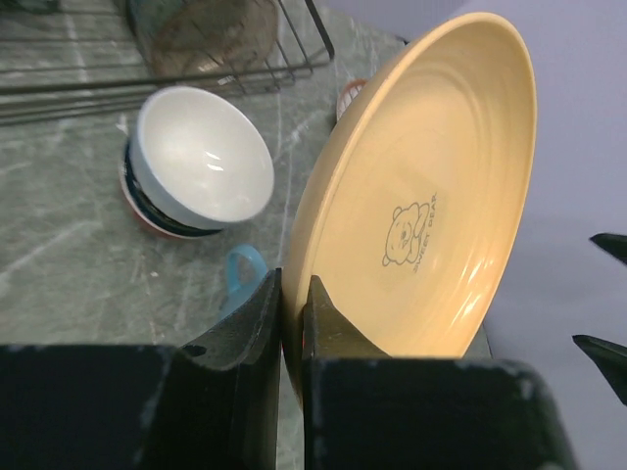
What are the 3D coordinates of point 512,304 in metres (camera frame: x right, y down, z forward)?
(0.391, 0.130, 0.741)

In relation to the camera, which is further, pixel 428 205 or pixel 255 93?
pixel 255 93

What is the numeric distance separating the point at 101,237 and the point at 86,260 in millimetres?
26

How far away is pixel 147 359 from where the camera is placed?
0.112 feet

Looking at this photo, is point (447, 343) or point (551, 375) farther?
point (551, 375)

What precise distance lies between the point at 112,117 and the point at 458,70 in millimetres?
358

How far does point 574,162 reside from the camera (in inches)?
25.40

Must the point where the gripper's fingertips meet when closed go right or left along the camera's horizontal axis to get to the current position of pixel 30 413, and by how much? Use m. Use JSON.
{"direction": "left", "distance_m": 0.017}

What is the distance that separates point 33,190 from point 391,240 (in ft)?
1.06

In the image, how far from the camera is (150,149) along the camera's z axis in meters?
0.27

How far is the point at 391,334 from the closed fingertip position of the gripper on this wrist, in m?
0.09

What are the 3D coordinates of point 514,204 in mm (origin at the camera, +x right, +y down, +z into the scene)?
(126, -21, 237)

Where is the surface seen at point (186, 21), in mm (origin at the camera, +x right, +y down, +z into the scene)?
(-127, -218, 383)

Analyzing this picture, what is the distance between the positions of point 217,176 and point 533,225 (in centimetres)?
61.5

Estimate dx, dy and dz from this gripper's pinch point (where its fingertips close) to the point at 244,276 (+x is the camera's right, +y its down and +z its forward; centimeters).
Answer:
(-6.6, 2.4, 26.1)

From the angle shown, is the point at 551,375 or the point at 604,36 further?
the point at 551,375

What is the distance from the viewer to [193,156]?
12.76 inches

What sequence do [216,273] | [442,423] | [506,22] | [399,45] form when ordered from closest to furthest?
[442,423]
[506,22]
[216,273]
[399,45]

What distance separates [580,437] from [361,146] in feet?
2.61

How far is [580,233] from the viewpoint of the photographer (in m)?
0.65

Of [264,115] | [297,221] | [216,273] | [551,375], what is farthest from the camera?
[551,375]

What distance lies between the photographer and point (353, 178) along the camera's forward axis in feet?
0.50

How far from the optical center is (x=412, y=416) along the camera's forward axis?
31mm

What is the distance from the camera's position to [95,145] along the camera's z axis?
377mm

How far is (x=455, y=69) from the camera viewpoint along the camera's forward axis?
165mm

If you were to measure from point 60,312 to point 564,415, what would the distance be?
80.8 cm

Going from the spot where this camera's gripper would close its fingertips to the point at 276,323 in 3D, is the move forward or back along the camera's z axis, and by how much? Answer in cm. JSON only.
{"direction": "back", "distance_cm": 5.4}
